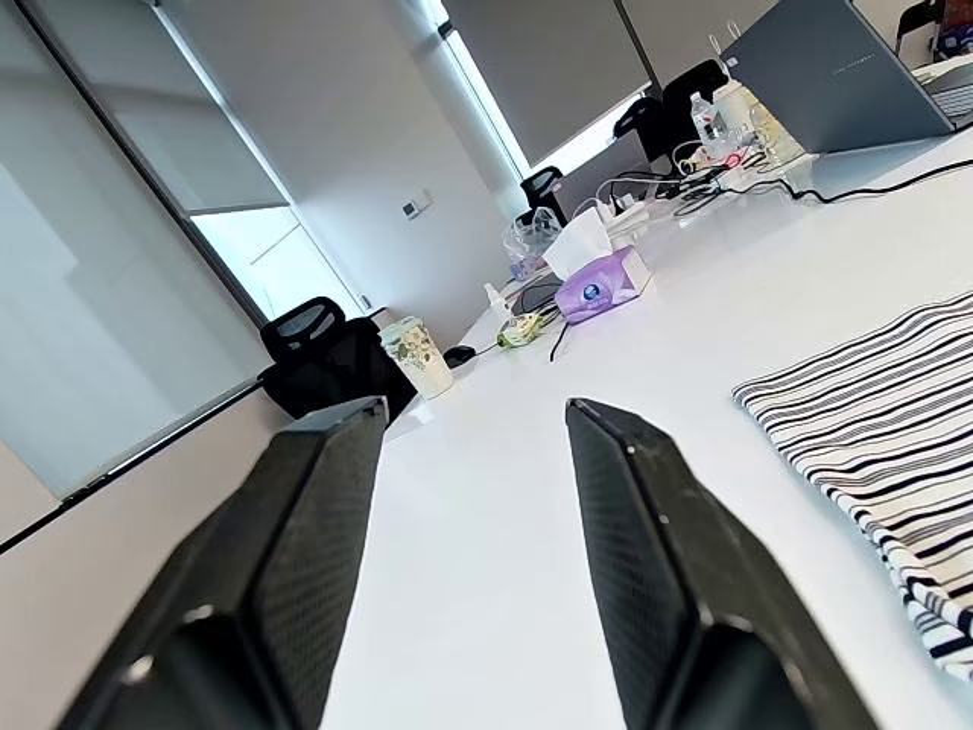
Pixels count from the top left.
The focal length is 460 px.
**If a plate must go to the left of both the grey laptop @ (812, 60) and the white cup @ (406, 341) in the image, which one must it go beside, the grey laptop or the white cup?**
the white cup

**If this photo were flipped vertically, which side would the grey laptop be on, left or right?**
right

**If you spun the picture half a turn, which of the white cup or the grey laptop would sit higher in the frame?**
the white cup

